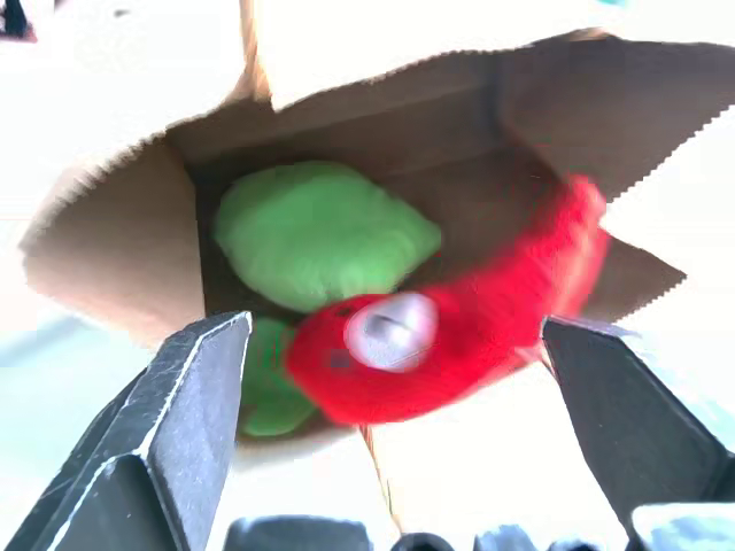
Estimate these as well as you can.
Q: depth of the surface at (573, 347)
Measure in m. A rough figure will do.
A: Maybe 0.09 metres.
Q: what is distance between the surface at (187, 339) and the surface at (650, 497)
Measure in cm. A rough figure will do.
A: Around 8 centimetres.
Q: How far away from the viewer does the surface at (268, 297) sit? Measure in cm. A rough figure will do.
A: It's roughly 19 centimetres from the lens.
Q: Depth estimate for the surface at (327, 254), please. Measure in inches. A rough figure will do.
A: Somewhere near 7 inches.
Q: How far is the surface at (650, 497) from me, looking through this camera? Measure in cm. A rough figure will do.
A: The surface at (650, 497) sits about 7 centimetres away.
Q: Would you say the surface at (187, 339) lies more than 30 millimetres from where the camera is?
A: yes
